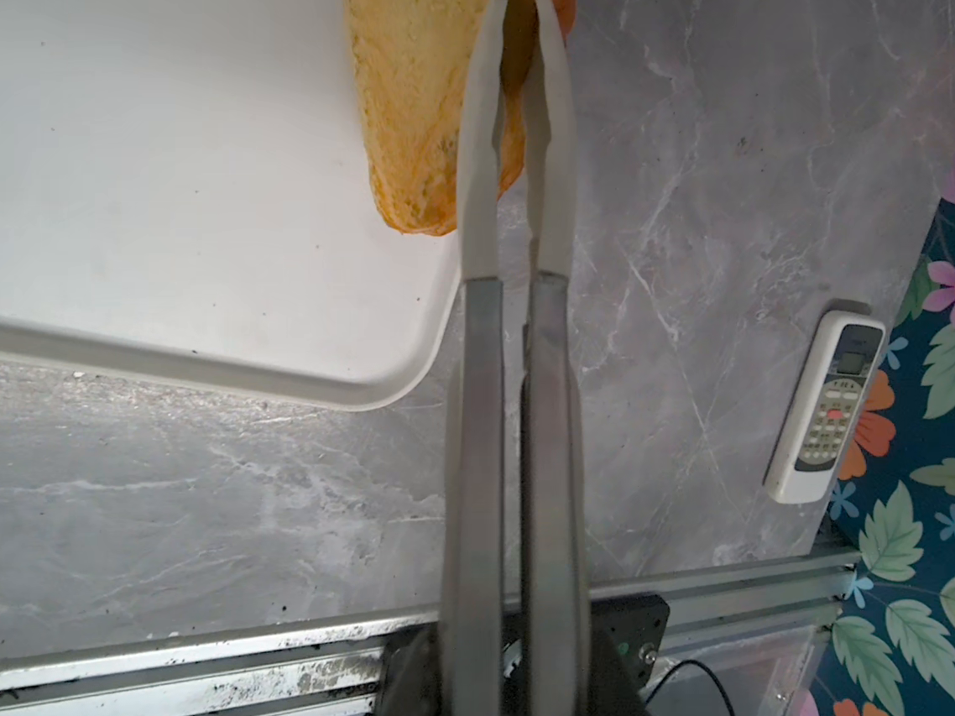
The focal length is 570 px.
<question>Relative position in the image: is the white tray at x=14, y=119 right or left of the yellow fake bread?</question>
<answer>Left</answer>
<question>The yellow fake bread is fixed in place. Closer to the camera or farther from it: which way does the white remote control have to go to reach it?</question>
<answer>Closer</answer>
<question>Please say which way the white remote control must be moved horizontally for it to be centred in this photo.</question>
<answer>Left</answer>
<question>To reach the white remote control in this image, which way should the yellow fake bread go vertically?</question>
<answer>Down</answer>
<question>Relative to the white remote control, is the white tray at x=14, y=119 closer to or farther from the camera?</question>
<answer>Closer</answer>
